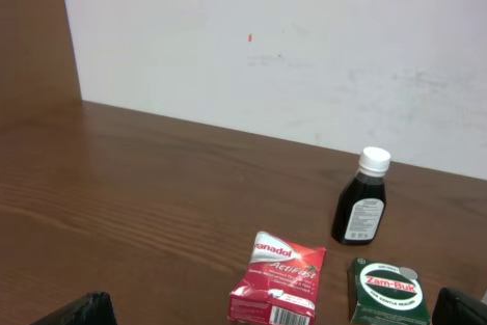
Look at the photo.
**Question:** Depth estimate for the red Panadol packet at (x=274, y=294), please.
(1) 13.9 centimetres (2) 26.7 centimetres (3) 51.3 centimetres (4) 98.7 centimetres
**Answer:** (2)

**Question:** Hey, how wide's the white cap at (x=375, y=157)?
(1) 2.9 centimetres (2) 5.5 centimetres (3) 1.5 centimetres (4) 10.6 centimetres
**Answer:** (1)

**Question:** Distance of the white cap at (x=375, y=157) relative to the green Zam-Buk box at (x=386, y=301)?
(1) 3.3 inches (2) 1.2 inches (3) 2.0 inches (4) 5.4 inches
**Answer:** (4)

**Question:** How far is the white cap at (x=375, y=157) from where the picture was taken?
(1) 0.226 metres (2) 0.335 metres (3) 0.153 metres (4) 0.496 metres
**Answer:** (2)

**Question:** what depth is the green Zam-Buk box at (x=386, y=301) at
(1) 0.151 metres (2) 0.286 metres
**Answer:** (2)

